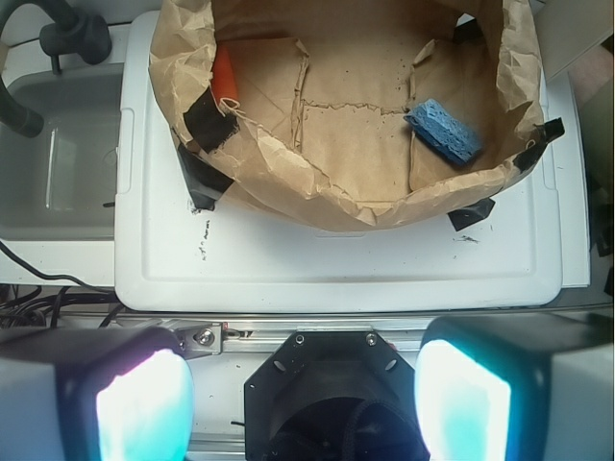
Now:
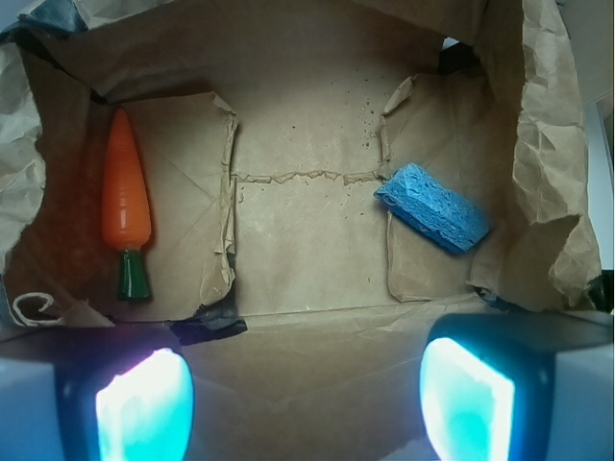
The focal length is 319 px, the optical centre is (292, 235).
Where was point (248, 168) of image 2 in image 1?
[312, 96]
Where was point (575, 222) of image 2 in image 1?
[530, 104]
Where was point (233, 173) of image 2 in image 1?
[302, 98]
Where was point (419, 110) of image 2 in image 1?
[438, 66]
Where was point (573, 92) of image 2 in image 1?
[531, 35]
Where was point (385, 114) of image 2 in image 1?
[414, 64]
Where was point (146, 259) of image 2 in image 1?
hidden
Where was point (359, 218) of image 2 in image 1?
[390, 139]
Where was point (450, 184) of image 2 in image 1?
[457, 120]
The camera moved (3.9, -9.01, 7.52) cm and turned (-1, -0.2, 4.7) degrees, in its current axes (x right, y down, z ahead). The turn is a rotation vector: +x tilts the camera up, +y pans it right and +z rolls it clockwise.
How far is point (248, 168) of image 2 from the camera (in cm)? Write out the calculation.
Match in image 1: (312, 96)
Lens distortion: small
Without the rotation = (312, 96) rotated by (1, 0.2, -4.7) degrees = (301, 88)
Parallax in y = 88 − 168 = -80 px
Pixels from centre = 88 − 235 = -147 px
Depth = (focal length × move down − pixels from centre × move ahead) ÷ parallax = (319 × (-9.01) − (-147) × 7.52) ÷ (-80) = (-2874.19 − (-1105.44)) ÷ (-80) = -1768.75 ÷ (-80) = 22.1 cm
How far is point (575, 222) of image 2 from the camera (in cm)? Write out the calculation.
Match in image 1: (530, 104)
Lens distortion: too large to triangulate
Depth by eye ≈ 10.5 cm
